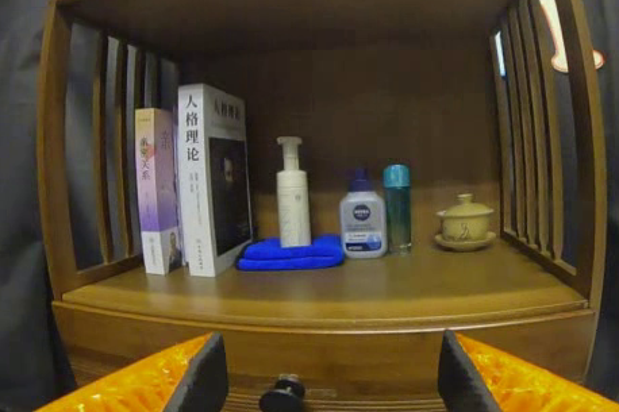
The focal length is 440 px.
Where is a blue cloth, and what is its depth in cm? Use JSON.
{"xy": [264, 257], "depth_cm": 54.9}
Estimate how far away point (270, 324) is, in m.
0.360
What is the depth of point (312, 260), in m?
0.547
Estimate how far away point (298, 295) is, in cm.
43.7
